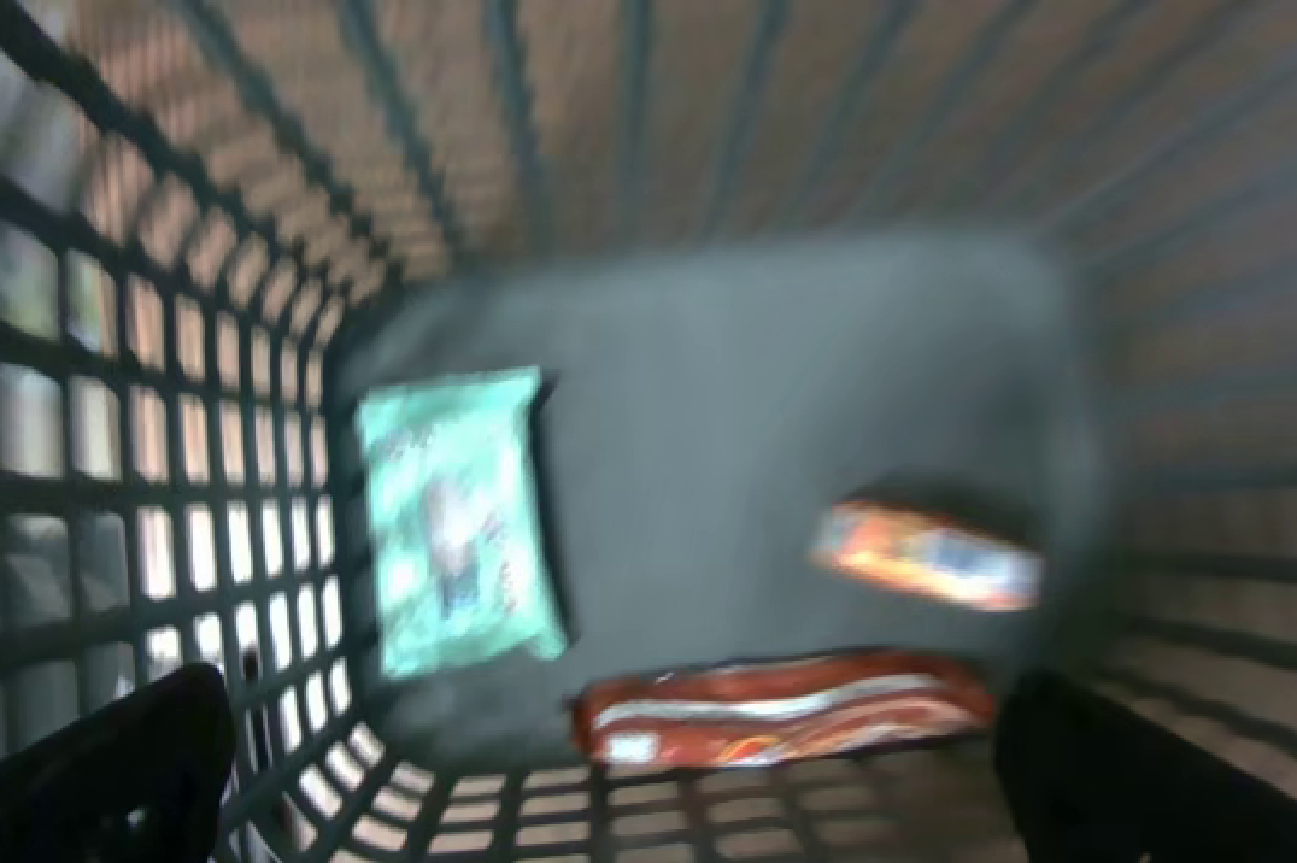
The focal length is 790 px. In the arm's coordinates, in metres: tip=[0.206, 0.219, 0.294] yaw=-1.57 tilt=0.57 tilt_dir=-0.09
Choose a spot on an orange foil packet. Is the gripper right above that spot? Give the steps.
Orange foil packet: pixel (811, 707)
Spot straight below the gripper: (570, 569)
Gap right in the picture ~ 0.104 m
Gap up in the picture ~ -0.057 m
Picture right, in the arm's axes = (cos(yaw), sin(yaw)) = (cos(-1.57), sin(-1.57)) = (0.001, -1.000)
Picture up, in the arm's axes = (-sin(yaw), cos(yaw)) = (1.000, 0.001)
Move = gap right * picture right + gap up * picture up = 0.104 * (0.001, -1.000) + (-0.057) * (1.000, 0.001) = (-0.057, -0.104) m
New position = tip + move = (0.206, 0.219) + (-0.057, -0.104) = (0.149, 0.115) m
Distance to move = sqrt((-0.057)**2 + (-0.104)**2) = 0.119 m
Lined up (within 0.02 m)? 0.119 >= 0.02, so no
